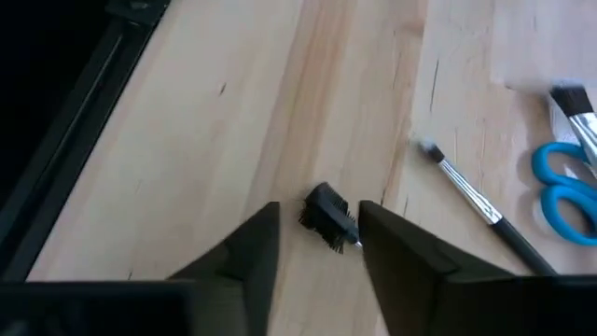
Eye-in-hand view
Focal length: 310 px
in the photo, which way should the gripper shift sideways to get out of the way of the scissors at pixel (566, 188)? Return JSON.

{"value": "left"}

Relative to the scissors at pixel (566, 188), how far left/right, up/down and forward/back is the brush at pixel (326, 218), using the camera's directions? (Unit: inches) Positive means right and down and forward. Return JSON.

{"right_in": -5.2, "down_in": 0.5, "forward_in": -1.1}

